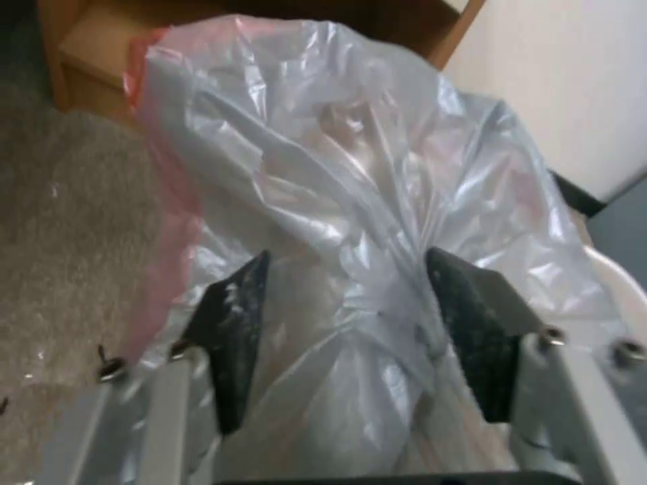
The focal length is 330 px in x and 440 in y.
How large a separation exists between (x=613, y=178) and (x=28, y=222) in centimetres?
119.3

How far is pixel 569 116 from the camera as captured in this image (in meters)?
0.77

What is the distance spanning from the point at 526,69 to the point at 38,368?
2.932ft

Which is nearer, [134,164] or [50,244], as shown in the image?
[50,244]

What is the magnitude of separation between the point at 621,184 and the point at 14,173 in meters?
1.23

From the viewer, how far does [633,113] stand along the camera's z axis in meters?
0.76

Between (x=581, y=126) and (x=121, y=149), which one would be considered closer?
(x=121, y=149)

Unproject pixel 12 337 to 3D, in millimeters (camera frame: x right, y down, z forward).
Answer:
(-301, 65, 312)

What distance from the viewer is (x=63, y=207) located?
0.38 m

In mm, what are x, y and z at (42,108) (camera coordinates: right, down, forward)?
(-351, -130, 403)

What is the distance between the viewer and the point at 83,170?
39.8 centimetres

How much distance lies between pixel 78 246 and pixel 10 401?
0.13m

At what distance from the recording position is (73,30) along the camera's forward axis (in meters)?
0.37

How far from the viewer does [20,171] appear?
36.9 cm

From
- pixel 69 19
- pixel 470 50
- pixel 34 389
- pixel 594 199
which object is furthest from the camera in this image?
pixel 594 199

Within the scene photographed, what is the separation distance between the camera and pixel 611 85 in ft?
2.37

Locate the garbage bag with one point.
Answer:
[337, 175]

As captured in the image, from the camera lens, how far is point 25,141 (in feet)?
1.25
